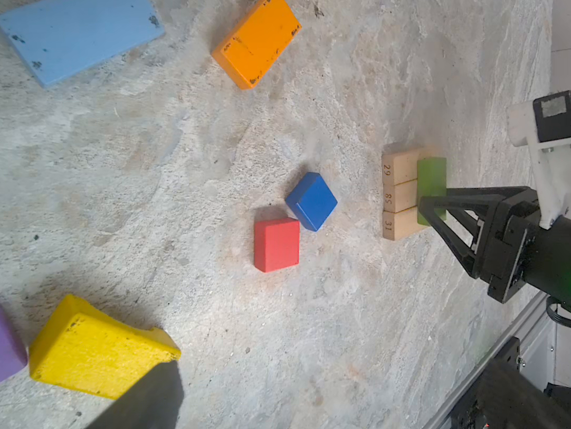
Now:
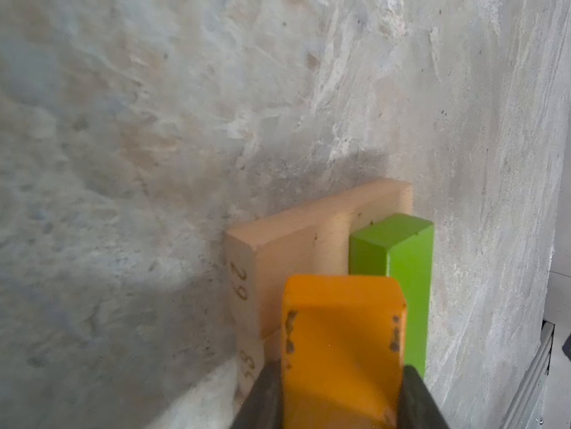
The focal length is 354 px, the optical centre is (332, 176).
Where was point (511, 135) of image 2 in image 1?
[495, 131]
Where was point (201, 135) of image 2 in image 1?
[378, 127]
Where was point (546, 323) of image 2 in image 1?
hidden
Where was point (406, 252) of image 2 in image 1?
[436, 164]
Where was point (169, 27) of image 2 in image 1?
[373, 100]
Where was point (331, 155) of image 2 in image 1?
[409, 135]
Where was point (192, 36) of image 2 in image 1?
[377, 101]
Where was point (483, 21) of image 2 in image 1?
[470, 77]
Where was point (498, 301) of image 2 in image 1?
hidden
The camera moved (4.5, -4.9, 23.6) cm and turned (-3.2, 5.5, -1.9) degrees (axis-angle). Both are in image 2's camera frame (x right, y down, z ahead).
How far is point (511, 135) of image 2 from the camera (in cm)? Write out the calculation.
Same point in image 1: (495, 131)
Lens distortion: small
Corrected for the turn = (495, 131) rotated by (3.2, -5.5, 1.9) degrees = (458, 118)
Disparity in x = 458 - 511 = -53 px
Pixels from centre = 458 - 332 = 126 px
Depth = (focal length × move right - pixels from centre × move ahead) / disparity = (354 × 4.5 - 126 × 23.6) / (-53) = (1593 - 2973.6) / (-53) = -1380.6 / (-53) = 26.0 cm
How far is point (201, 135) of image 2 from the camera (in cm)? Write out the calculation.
Same point in image 1: (378, 127)
Lens distortion: small
Corrected for the turn = (378, 127) rotated by (3.2, -5.5, 1.9) degrees = (346, 108)
Disparity in x = 346 - 201 = 145 px
Pixels from centre = 346 - 332 = 14 px
Depth = (focal length × move right - pixels from centre × move ahead) / disparity = (354 × 4.5 - 14 × 23.6) / 145 = (1593 - 330.4) / 145 = 1262.6 / 145 = 8.7 cm
